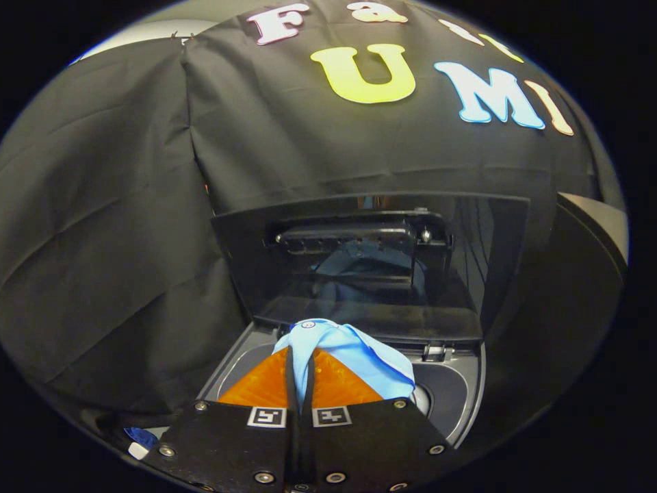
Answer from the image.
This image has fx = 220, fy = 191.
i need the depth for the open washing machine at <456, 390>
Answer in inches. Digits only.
8.1
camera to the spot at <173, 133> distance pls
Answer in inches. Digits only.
20.0
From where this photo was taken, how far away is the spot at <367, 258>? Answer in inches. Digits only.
9.2
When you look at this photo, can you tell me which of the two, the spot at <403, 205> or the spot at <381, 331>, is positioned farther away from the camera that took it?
spot at <381, 331>
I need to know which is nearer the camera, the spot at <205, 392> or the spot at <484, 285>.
spot at <484, 285>
